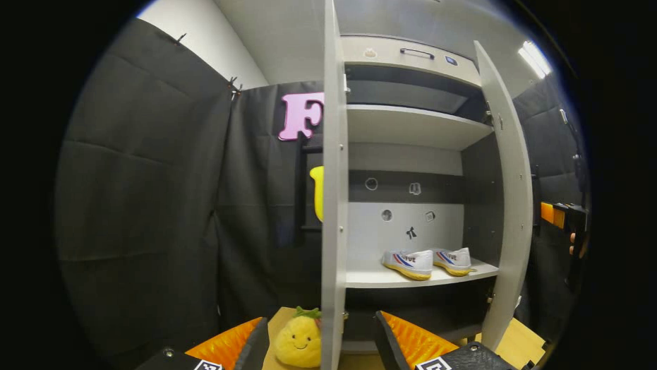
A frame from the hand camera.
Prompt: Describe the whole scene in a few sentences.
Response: A wide-angle view shows a tall, pale cabinet with its doors open and a pair of white shoes on one of its shelves. Black fabric hangs behind it, with a pink letter F and a yellow shape on it. A smiling yellow plush toy sits at the bottom, near the orange and black gripper fingers.

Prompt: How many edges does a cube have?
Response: 12 edges

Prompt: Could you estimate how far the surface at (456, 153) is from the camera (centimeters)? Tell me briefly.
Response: Maybe 81.8 centimetres.

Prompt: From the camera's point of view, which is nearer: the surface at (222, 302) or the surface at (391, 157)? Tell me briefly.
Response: the surface at (391, 157)

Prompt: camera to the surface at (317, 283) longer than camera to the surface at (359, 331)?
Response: Yes.

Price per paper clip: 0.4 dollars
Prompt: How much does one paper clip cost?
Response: 0.4 dollars

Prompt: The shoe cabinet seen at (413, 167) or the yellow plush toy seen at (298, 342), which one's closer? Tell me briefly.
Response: The yellow plush toy, I think.

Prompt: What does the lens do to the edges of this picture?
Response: The fisheye lens bends the scene and leaves the corners black.

